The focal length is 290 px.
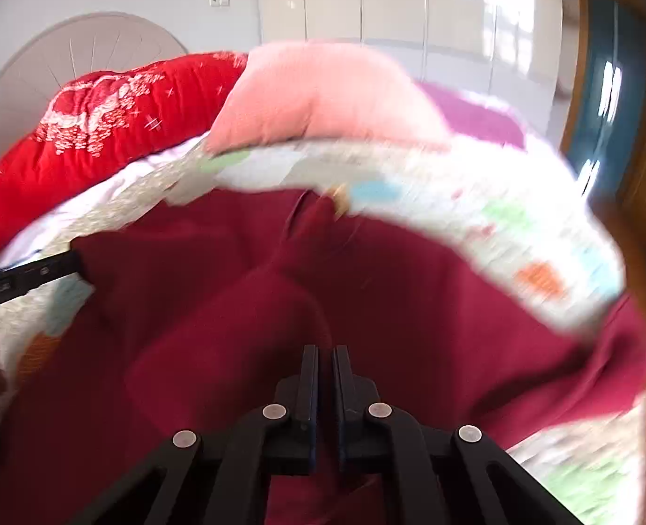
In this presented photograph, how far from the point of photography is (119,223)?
322mm

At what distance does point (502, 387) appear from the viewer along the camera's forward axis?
141 millimetres

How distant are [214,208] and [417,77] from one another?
1801 millimetres

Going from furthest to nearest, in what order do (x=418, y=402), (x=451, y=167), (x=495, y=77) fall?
(x=495, y=77)
(x=451, y=167)
(x=418, y=402)

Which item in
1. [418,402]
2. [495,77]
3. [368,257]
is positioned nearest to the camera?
[418,402]

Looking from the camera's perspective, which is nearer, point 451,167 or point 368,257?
point 368,257

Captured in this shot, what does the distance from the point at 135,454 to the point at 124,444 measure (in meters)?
0.01

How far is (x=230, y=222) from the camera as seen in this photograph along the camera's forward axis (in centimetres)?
26.6

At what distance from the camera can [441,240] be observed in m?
0.25

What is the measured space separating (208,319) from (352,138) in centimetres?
39.7

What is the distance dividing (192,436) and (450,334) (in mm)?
161

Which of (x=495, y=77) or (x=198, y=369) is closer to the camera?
(x=198, y=369)

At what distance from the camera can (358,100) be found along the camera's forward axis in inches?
15.70

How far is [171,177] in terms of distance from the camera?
0.41 m

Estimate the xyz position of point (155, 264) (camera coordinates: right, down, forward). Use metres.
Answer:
(-0.128, 0.000, 0.195)

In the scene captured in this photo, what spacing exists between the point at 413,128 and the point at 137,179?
1.581 ft

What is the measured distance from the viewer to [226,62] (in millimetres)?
572

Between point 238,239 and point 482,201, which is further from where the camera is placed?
point 482,201

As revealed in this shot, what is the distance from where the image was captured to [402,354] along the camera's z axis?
0.17 meters

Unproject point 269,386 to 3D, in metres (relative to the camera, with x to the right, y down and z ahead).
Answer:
(-0.028, 0.064, 0.139)

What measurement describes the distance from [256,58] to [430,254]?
1.831 ft

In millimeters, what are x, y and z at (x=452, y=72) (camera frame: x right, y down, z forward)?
(798, -1185, 1374)

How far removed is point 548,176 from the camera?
408mm
